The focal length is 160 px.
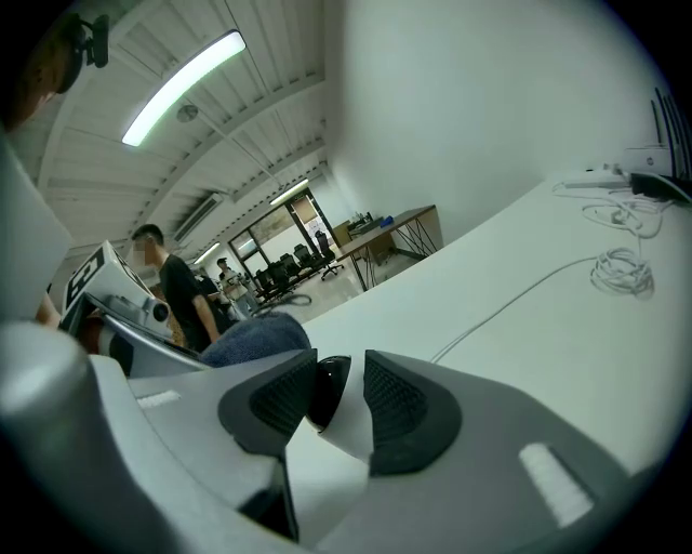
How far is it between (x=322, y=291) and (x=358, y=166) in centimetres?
229.7

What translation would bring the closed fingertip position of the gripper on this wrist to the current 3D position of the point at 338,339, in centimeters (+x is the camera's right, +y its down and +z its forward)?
(-0.5, 8.6, 22.1)

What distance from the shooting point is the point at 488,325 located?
0.165m

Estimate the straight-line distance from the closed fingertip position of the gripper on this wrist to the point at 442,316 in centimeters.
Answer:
20.0

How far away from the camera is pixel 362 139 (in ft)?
5.370

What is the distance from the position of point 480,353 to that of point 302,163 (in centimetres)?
434.3

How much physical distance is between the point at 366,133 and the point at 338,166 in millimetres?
1730

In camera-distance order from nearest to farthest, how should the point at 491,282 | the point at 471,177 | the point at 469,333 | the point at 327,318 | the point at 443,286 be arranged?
the point at 469,333 → the point at 491,282 → the point at 443,286 → the point at 327,318 → the point at 471,177

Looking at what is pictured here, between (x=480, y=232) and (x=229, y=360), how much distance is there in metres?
0.555

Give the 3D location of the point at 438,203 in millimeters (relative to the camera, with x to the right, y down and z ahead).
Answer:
(771, -566, 1189)

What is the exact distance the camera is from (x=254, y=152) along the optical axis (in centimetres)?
219.9

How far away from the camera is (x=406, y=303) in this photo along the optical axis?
312mm

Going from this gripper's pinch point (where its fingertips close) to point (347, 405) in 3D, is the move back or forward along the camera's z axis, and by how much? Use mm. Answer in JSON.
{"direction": "forward", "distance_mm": 71}

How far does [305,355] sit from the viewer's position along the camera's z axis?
0.091m

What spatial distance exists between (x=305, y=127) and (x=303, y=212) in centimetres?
212.9

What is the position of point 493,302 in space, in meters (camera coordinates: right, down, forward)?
(0.213, 0.043, 0.186)

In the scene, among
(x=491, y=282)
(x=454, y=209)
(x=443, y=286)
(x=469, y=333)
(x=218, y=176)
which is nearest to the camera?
(x=469, y=333)

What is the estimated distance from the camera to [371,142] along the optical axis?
1.521m

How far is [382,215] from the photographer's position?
8.240ft

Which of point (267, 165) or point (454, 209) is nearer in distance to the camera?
point (454, 209)

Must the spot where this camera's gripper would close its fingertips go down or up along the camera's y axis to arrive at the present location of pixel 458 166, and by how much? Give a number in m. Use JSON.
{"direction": "up", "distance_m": 0.711}

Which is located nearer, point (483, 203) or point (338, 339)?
point (338, 339)

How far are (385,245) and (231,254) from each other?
4.132 metres

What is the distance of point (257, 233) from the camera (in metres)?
4.136

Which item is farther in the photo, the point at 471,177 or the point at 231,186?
the point at 231,186

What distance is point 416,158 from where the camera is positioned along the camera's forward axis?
110.0 centimetres

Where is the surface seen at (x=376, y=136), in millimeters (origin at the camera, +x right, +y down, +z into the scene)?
(324, -1380, 1374)
